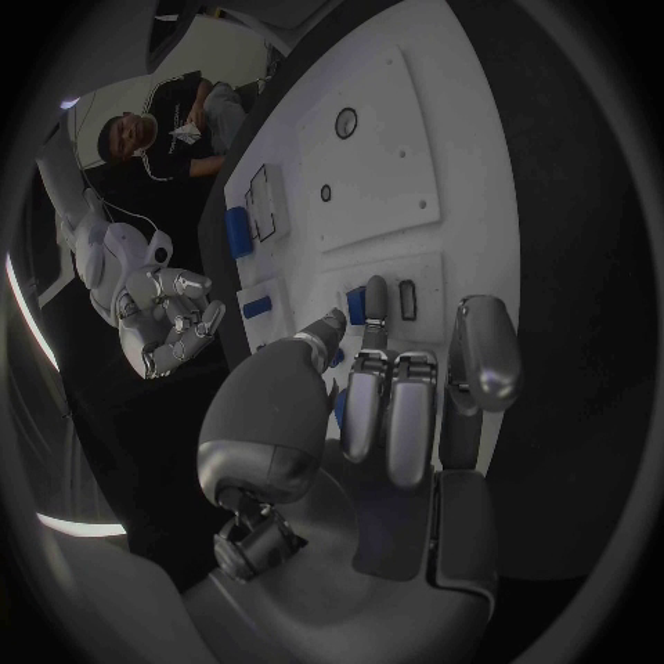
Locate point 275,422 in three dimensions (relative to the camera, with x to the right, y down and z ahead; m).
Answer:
(-0.017, 0.021, 0.052)

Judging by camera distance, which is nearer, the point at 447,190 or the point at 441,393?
the point at 447,190

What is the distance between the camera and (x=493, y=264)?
0.089m

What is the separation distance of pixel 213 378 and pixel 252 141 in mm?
1352

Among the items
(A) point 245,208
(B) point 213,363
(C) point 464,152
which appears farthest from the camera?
(B) point 213,363

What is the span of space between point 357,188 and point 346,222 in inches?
0.93

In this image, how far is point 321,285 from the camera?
18.1 cm

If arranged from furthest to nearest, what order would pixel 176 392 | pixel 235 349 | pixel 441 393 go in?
pixel 176 392
pixel 235 349
pixel 441 393

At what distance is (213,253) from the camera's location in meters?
0.417

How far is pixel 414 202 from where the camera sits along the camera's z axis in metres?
0.104

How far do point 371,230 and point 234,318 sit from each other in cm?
39.6

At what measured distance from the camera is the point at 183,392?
1013mm

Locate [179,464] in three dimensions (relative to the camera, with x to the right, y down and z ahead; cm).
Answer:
(-97.0, 65.6, 81.8)

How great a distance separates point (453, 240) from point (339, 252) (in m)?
0.097

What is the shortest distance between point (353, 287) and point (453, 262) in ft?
0.264

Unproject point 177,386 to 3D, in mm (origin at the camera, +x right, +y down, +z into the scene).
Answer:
(-1067, 292, 993)

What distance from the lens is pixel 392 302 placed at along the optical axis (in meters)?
0.137

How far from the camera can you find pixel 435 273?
0.360 feet

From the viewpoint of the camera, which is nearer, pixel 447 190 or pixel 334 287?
pixel 447 190

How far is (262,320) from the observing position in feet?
0.905

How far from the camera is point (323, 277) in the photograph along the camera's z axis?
0.176m

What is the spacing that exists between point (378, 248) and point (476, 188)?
0.081m

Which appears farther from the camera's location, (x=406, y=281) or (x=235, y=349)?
(x=235, y=349)
